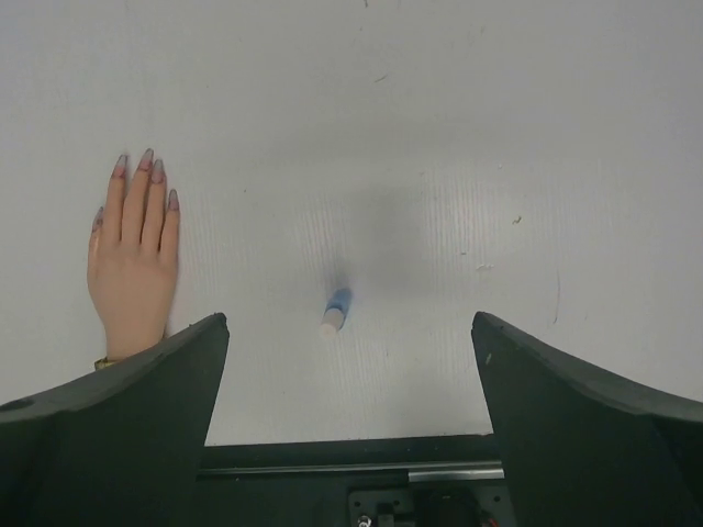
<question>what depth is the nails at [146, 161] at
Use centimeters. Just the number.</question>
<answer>40.1</answer>
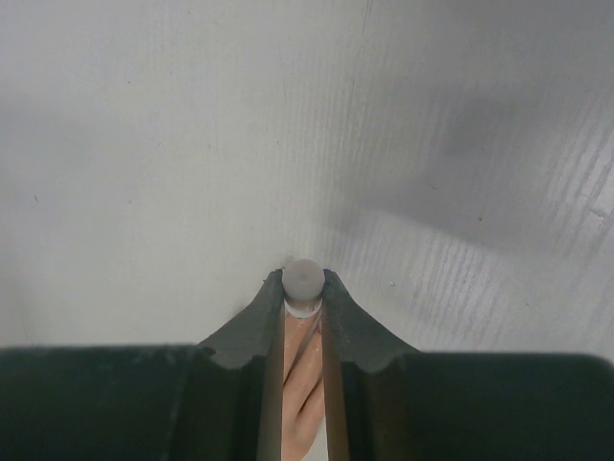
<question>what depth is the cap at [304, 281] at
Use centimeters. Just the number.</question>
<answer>12.8</answer>
